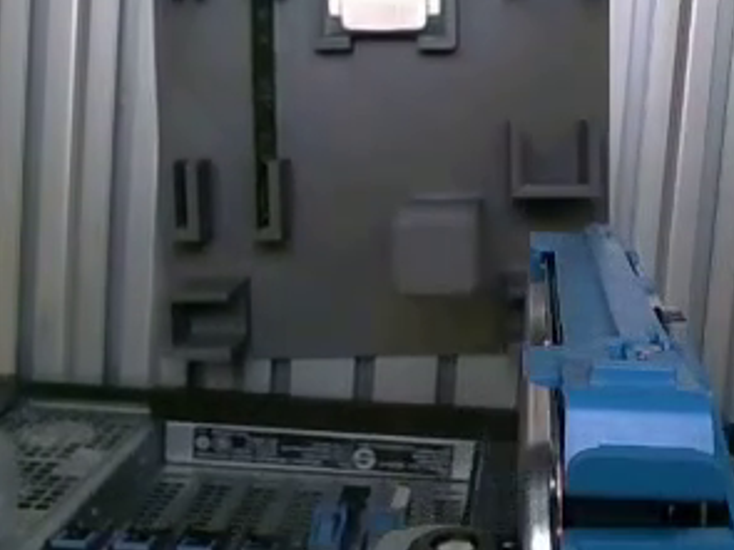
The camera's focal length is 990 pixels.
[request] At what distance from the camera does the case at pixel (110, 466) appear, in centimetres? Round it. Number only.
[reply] 42
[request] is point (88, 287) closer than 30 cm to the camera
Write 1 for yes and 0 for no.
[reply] 0
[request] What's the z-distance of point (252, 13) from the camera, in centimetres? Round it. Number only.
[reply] 44
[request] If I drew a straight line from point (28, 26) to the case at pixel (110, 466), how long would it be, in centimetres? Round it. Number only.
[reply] 20
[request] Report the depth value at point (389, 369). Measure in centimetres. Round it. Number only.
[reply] 48
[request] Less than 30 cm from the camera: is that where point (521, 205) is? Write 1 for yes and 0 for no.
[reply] 0
